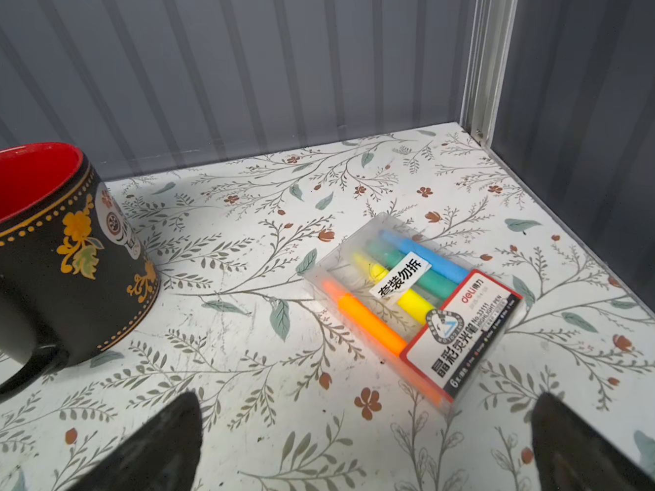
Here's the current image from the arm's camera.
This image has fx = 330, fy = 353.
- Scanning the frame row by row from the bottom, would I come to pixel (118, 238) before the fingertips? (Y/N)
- N.
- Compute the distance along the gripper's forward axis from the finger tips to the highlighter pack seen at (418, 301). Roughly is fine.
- 12 centimetres.
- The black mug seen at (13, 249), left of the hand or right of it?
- Left.
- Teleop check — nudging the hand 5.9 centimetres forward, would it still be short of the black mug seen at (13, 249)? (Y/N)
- Y.
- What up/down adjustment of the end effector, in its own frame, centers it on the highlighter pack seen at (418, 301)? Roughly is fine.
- Down: 7 centimetres.
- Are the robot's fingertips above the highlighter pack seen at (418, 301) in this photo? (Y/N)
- N.
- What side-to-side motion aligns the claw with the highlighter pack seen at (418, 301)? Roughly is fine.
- Right: 4 centimetres.
